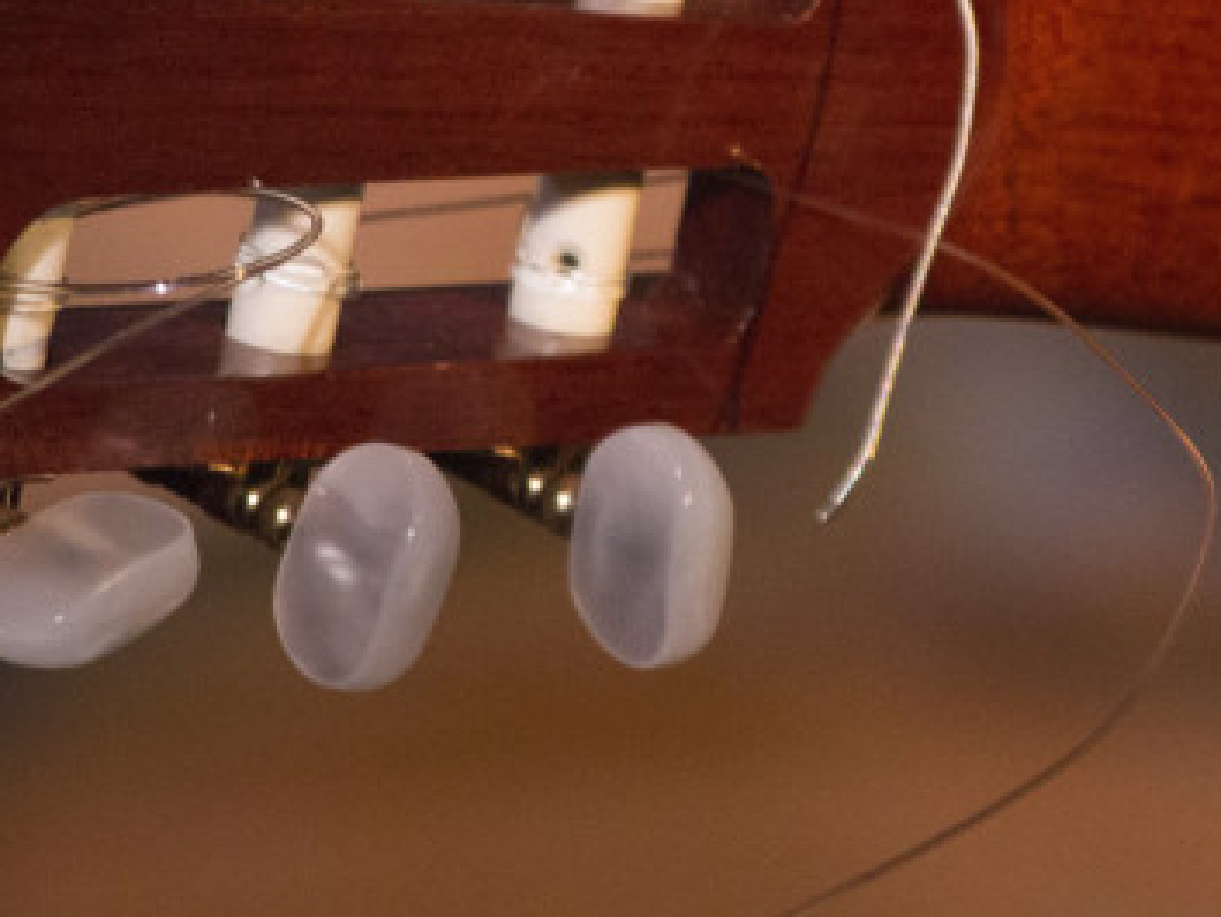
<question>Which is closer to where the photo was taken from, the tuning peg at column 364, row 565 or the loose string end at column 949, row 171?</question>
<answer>the tuning peg</answer>
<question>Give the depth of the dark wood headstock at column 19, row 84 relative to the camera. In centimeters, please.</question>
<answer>roughly 42.2 cm</answer>
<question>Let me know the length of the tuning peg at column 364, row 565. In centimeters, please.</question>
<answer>roughly 3.1 cm</answer>
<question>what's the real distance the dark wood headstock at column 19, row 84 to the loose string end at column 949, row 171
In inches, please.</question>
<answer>roughly 5.5 in</answer>
